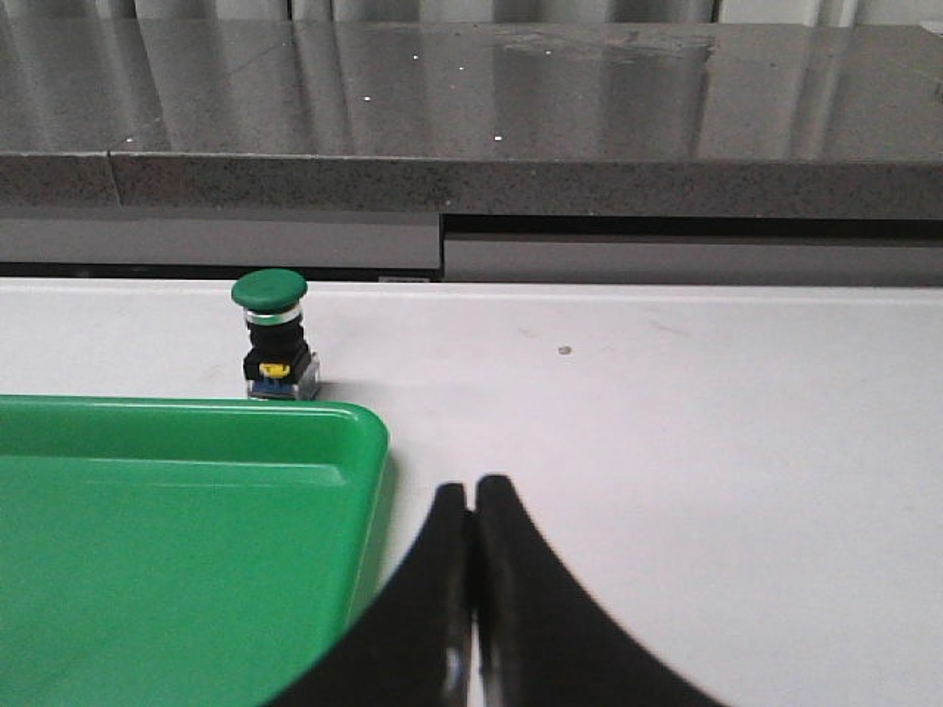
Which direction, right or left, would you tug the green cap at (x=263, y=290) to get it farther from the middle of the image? left
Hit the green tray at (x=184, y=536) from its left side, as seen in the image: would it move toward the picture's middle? yes
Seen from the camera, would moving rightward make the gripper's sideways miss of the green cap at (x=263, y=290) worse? yes
